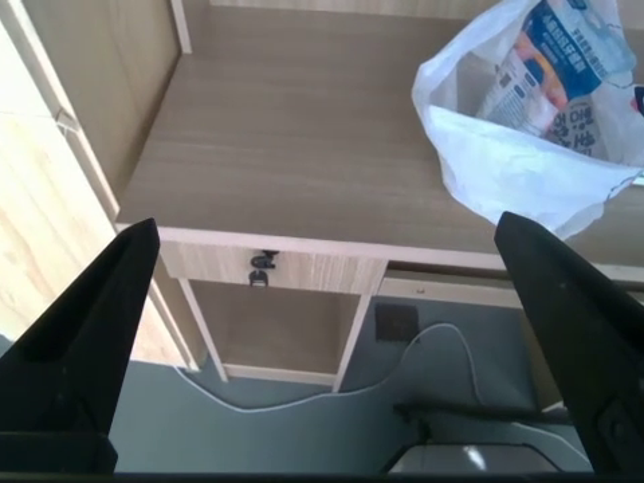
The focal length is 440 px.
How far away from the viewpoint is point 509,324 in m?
1.26

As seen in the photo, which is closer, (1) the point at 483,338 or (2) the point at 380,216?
(2) the point at 380,216

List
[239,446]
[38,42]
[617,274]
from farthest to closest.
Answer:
[239,446]
[617,274]
[38,42]

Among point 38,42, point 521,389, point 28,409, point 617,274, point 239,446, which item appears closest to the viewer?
point 28,409

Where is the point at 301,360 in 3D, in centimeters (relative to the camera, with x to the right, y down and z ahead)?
(-4.9, 28.0, 103.1)

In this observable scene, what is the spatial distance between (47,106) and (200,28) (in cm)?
37.4

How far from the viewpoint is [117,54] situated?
0.50 m

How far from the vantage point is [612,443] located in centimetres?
8.7

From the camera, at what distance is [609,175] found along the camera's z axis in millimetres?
468

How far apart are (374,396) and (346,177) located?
2.424 feet

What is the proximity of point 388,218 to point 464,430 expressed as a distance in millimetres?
799

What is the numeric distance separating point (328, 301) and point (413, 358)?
0.29 metres

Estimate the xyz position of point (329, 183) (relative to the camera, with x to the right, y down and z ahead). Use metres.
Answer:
(0.009, -0.071, 0.545)

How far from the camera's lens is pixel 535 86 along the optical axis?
51.8cm

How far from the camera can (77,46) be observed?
0.43 metres

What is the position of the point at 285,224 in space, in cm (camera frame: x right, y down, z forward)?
(-4.2, -1.8, 50.2)

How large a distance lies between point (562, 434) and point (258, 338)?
0.79 metres

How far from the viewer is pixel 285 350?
40.83 inches

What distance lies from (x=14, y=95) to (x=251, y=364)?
0.76 meters

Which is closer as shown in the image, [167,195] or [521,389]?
[167,195]

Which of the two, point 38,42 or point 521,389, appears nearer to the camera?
point 38,42

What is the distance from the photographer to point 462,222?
527 millimetres

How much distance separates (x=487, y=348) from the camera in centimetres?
121.3
